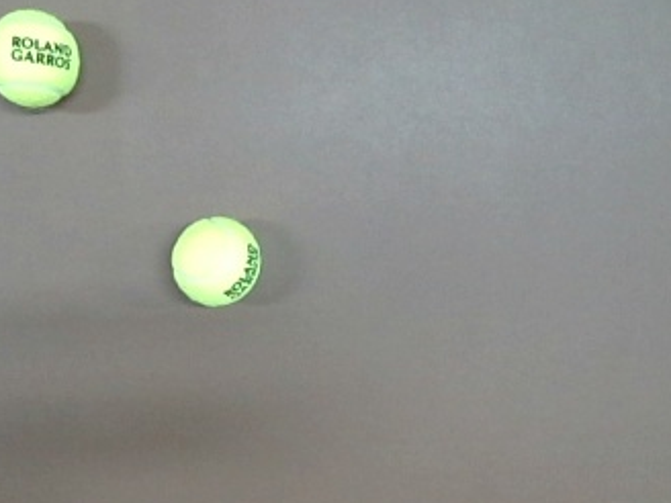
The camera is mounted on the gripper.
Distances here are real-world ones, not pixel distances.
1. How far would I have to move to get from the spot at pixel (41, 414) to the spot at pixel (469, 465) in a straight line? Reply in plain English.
That's roughly 14.2 inches.
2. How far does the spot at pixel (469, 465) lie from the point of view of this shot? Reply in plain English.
Estimated at 26.0 inches.
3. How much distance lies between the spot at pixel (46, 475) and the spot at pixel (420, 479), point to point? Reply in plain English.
Straight line: 12.5 inches.
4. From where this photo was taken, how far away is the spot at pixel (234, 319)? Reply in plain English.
The depth is 25.2 inches.
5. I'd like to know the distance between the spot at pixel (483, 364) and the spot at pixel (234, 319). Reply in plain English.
Close to 8.2 inches.
